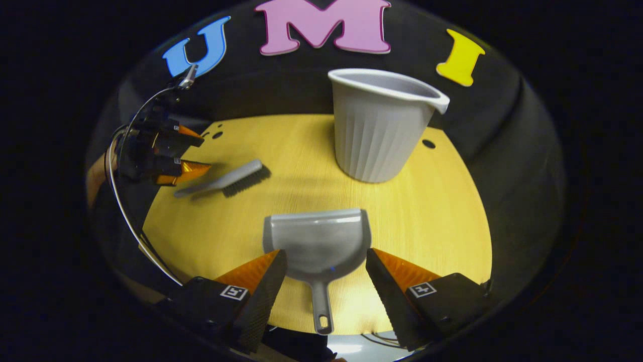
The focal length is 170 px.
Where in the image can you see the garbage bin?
(379, 136)

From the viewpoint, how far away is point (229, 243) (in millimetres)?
282

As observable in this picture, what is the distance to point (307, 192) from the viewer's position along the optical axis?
1.156 feet

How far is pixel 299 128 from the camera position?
49.1 centimetres

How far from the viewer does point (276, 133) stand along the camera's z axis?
483 millimetres

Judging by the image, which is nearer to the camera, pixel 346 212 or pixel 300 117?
pixel 346 212

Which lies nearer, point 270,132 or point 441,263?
point 441,263

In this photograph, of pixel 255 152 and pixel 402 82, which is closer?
pixel 402 82

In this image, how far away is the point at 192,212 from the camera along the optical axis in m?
0.321

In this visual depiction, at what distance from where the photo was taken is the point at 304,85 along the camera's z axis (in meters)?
0.406

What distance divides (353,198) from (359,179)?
50mm

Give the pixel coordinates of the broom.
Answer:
[228,180]

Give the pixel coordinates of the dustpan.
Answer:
(317,241)

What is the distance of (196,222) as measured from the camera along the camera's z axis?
0.305m

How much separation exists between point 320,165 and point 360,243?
0.228m

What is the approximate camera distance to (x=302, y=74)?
1.187 ft

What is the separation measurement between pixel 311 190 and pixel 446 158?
0.446 meters

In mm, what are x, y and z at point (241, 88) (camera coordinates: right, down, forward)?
(-277, -376, 404)

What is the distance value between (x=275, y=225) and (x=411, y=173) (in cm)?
35.5

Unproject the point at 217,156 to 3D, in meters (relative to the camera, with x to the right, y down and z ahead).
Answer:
(-0.346, -0.108, 0.442)
